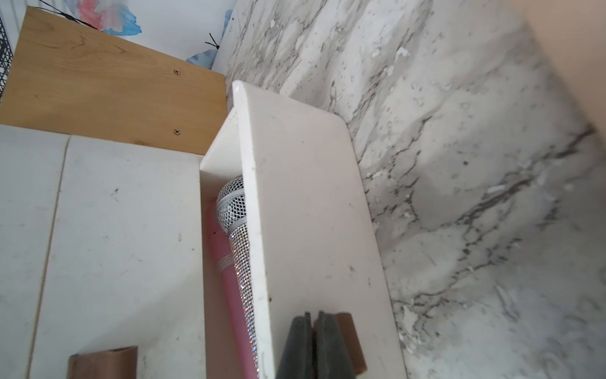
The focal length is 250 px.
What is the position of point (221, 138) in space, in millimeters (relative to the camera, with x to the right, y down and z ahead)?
(-53, -31, 163)

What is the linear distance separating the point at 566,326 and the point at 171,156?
228 mm

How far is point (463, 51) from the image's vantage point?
11.6 cm

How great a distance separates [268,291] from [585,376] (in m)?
0.109

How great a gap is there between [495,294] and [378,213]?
2.56 inches

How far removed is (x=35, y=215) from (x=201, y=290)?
0.096 m

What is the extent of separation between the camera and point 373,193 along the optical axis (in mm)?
152

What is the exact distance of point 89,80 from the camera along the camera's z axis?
0.290 m

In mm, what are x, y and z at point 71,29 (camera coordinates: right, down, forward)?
(-276, -177, 299)

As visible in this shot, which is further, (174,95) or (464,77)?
(174,95)

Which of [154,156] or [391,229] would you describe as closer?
[391,229]

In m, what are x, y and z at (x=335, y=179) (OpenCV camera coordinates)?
(0.019, -0.005, 0.142)

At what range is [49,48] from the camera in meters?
0.279

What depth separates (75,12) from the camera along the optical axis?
380 millimetres

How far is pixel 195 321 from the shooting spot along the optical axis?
0.157 m

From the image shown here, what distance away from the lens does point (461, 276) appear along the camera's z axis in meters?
0.110

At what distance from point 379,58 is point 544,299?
13.9cm

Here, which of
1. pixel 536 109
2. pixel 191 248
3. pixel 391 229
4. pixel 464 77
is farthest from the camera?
pixel 191 248

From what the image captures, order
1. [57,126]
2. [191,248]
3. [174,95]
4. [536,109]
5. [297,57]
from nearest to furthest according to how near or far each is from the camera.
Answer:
[536,109] → [191,248] → [297,57] → [57,126] → [174,95]

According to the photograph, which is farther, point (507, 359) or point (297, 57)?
point (297, 57)

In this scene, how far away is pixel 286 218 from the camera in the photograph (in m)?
0.110

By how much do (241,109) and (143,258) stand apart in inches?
4.22

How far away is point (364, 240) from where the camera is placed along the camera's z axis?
0.456ft
